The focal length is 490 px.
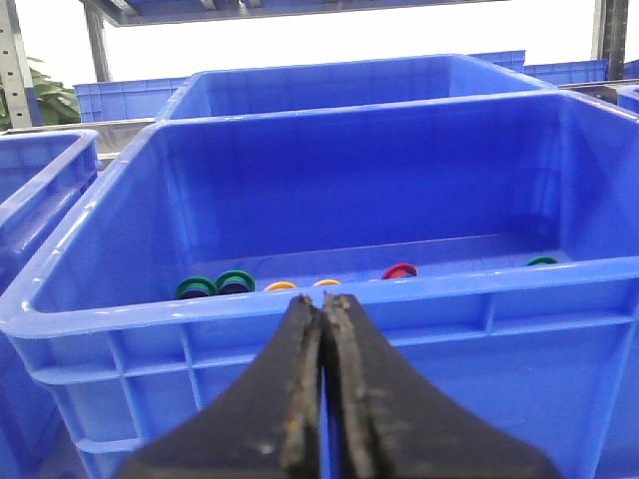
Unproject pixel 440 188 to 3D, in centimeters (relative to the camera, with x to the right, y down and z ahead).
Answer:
(13.0, -3.2, 53.1)

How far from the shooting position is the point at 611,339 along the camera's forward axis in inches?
9.19

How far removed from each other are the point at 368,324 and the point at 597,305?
0.557 feet

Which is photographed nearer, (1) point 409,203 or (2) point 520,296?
(2) point 520,296

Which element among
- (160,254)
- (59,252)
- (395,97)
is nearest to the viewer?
(59,252)

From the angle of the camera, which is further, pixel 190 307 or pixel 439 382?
pixel 439 382

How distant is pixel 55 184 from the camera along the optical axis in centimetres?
36.8

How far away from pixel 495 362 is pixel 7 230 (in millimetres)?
289

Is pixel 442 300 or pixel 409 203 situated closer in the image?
pixel 442 300

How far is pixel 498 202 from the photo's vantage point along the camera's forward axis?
1.786 ft

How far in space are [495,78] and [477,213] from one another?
7.87 inches

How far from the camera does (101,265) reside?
0.983ft

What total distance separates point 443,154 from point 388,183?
6.4 centimetres

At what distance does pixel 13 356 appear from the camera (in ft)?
0.987

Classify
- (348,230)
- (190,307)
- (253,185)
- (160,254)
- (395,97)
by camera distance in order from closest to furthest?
1. (190,307)
2. (160,254)
3. (253,185)
4. (348,230)
5. (395,97)

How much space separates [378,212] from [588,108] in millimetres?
221

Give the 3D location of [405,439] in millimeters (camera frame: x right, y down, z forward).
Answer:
(10, 27, 60)

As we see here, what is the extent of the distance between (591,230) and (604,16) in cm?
188.5

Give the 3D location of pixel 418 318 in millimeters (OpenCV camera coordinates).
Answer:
(44, 45, 219)

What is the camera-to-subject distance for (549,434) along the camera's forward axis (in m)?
0.264

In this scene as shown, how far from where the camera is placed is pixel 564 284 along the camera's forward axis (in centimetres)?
21.0

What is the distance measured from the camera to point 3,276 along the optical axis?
0.296 m

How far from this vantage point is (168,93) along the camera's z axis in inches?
58.41
